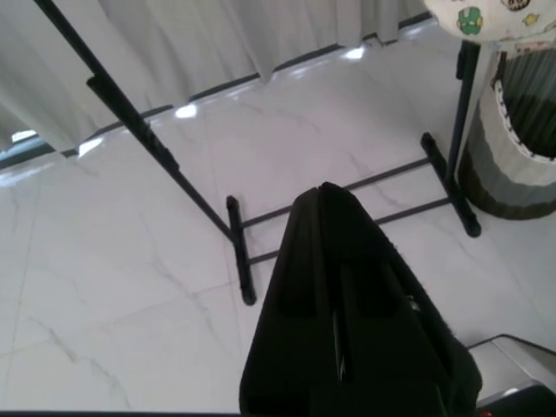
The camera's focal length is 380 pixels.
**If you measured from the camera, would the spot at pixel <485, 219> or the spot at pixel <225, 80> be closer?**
The spot at pixel <485, 219> is the nearer one.

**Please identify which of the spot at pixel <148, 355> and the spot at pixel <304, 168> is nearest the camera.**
The spot at pixel <148, 355>.

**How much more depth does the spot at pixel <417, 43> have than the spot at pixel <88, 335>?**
by 0.31 meters

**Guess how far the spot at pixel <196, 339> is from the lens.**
1.15 meters or so.

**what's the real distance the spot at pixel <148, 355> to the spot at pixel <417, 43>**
Just about 1.56 meters.

